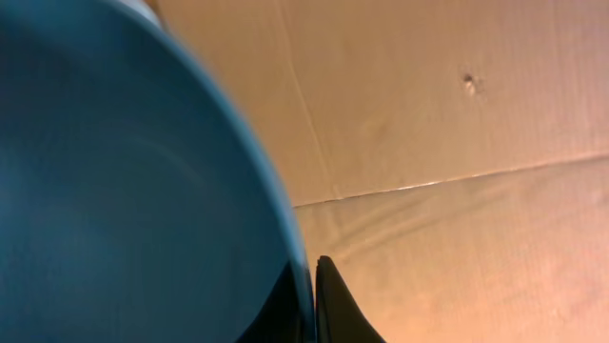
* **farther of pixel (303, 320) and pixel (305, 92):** pixel (305, 92)
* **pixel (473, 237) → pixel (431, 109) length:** 175 mm
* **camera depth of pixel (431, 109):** 356 mm
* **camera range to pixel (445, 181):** 379 mm
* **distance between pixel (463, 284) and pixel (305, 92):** 337 mm
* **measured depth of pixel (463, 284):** 420 mm
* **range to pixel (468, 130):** 349 mm
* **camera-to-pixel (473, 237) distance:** 392 mm
